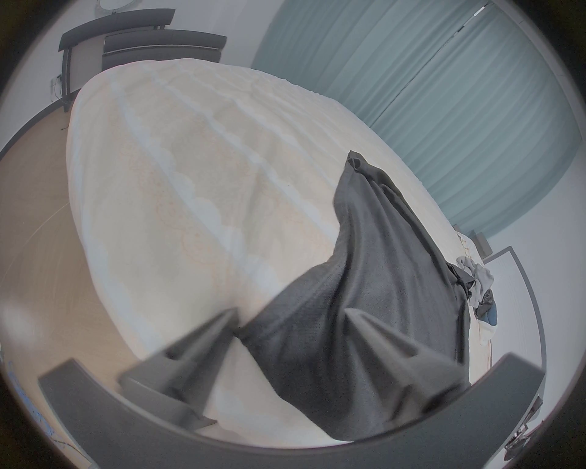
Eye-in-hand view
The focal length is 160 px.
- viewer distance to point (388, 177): 0.264 m
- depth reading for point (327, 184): 0.185 m
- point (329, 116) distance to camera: 0.422 m
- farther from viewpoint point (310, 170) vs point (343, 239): point (310, 170)
